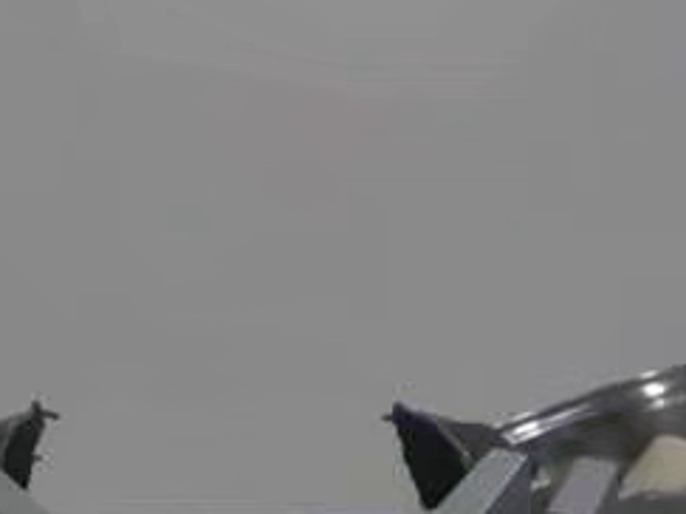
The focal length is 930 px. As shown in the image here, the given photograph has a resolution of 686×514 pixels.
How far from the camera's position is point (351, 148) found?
28.10 inches

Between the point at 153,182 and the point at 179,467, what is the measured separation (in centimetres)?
20.6

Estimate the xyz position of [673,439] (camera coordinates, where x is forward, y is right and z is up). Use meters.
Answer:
(0.474, 0.151, -0.085)

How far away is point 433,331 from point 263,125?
0.199 meters

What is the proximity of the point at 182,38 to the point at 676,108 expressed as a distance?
0.398m

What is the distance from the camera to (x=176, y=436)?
662 millimetres

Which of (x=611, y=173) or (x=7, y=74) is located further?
(x=611, y=173)

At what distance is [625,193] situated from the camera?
77.3 cm

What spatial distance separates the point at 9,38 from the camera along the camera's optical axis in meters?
0.639

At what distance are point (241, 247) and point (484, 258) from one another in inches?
7.37

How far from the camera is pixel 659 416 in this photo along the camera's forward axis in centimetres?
50.1

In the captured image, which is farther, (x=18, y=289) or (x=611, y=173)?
(x=611, y=173)

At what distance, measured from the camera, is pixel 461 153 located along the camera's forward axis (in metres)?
0.739

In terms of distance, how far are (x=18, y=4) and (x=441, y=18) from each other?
1.067 ft

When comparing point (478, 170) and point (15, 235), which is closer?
point (15, 235)

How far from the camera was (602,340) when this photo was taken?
756 millimetres

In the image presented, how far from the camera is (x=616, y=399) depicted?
1.648 ft

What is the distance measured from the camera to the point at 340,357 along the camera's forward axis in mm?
700

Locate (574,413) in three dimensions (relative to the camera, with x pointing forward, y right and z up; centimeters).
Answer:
(49.6, 11.2, -7.7)

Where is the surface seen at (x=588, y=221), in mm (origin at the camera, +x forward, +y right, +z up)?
(763, 185, 28)

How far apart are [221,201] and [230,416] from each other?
156 millimetres
